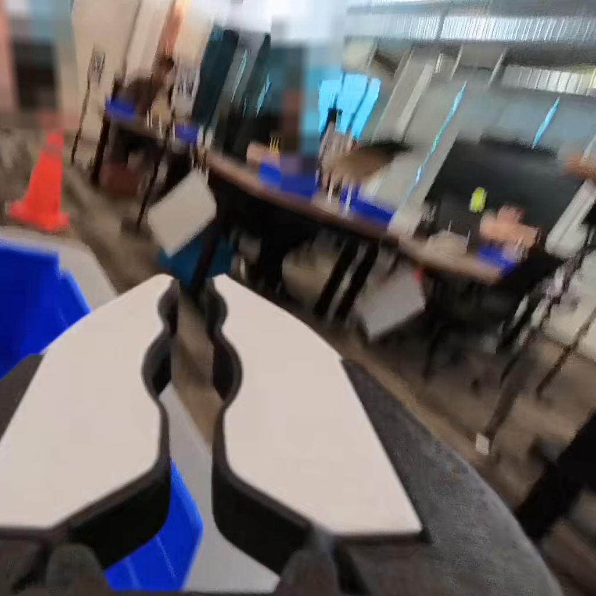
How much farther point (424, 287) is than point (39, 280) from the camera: 307 cm.
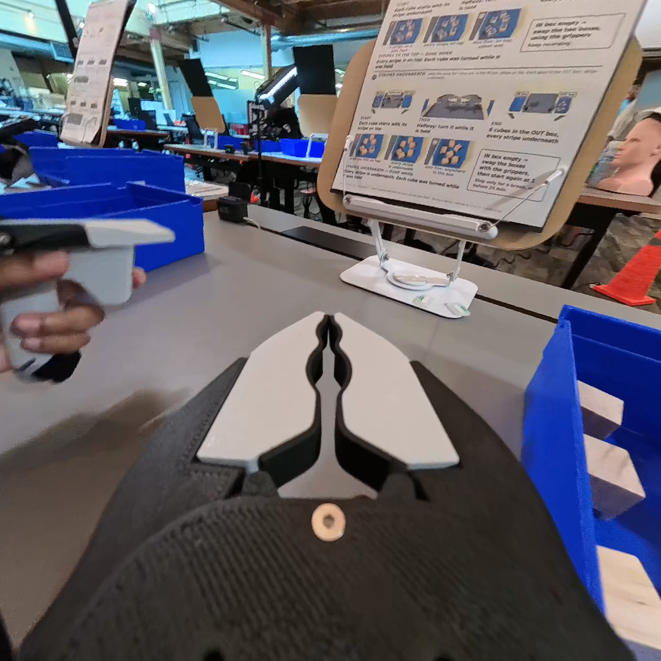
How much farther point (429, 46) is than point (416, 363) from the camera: 26 cm.
